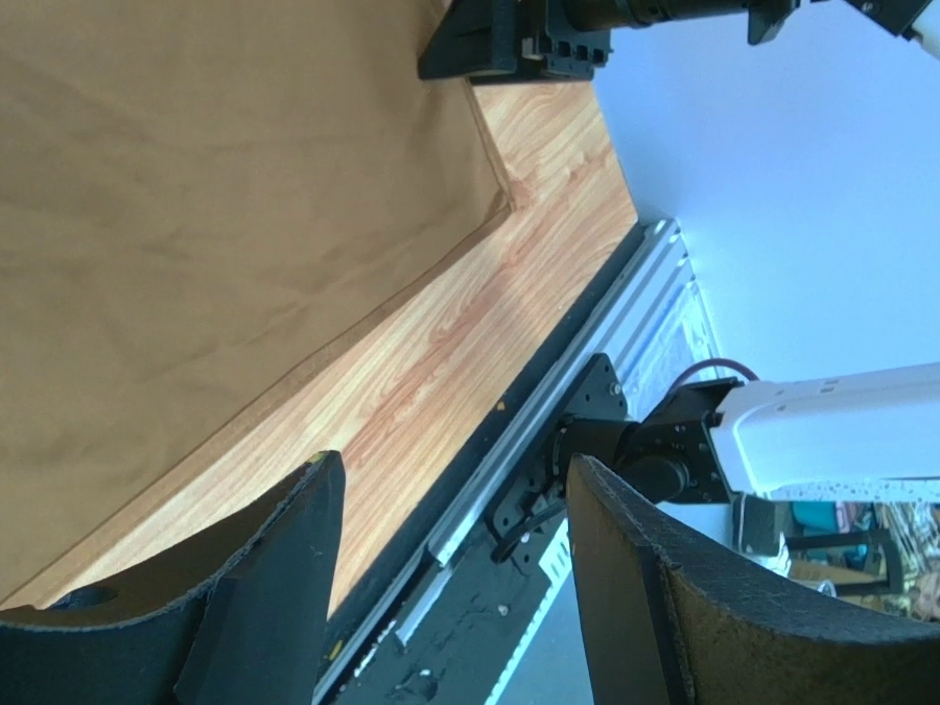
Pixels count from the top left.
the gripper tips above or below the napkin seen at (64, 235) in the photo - below
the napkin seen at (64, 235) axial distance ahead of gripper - 15.0 cm
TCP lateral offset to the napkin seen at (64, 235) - 16.9 cm to the left
